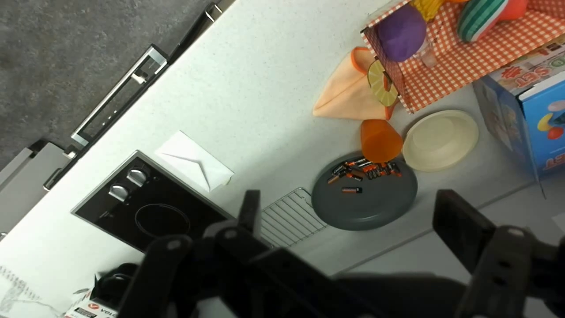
foreground pick, the surface at <257, 46> vs the surface at <19, 160> = The surface at <257, 46>.
the surface at <430, 139>-the basket @ <454, 73> closer to camera = The basket @ <454, 73>.
greater camera distance (the surface at <252, 161>, the surface at <2, 160>) = The surface at <2, 160>.
the purple toy depth from viewpoint = 19.8 inches.
